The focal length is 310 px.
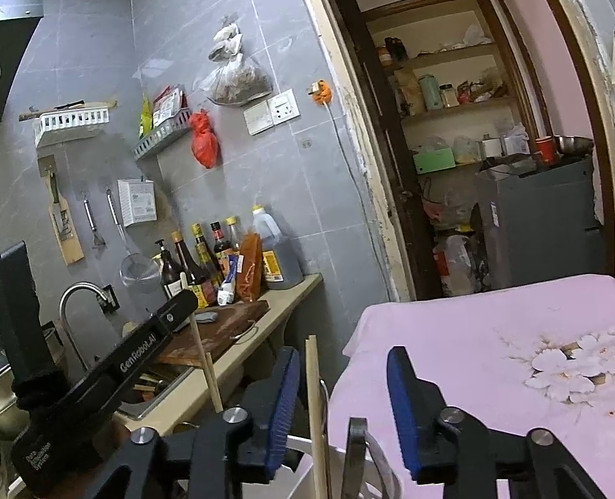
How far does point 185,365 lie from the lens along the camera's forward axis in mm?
596

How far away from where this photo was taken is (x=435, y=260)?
160.3 centimetres

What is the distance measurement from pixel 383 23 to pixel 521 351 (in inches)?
85.77

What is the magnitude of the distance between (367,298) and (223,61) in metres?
0.84

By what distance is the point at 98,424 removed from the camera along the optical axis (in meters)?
0.10

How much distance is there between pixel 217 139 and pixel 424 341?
86.4cm

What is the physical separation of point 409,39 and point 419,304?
197.9 centimetres

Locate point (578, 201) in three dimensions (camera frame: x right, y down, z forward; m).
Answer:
(0.997, -0.211, 0.832)

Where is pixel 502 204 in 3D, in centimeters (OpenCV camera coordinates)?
(69.7, -17.7, 96.6)

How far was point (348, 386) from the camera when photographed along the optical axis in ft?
1.31

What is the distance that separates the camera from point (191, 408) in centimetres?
45.8

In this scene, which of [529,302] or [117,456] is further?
[529,302]

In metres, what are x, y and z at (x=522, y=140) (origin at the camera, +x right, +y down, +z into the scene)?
(1.254, -0.690, 1.470)

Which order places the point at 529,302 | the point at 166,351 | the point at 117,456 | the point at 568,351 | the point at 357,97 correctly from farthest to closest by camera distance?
the point at 357,97 > the point at 166,351 > the point at 529,302 > the point at 568,351 > the point at 117,456

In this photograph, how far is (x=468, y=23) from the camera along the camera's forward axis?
1.48 m

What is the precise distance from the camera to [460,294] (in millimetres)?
1610

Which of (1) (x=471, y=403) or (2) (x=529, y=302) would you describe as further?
(2) (x=529, y=302)

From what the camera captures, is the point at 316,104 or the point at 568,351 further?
the point at 316,104

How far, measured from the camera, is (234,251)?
1.01 metres

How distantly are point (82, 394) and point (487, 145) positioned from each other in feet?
6.76

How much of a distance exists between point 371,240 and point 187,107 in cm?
77.1

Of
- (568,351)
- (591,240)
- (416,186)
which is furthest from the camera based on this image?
(416,186)

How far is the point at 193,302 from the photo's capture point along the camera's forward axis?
0.763ft
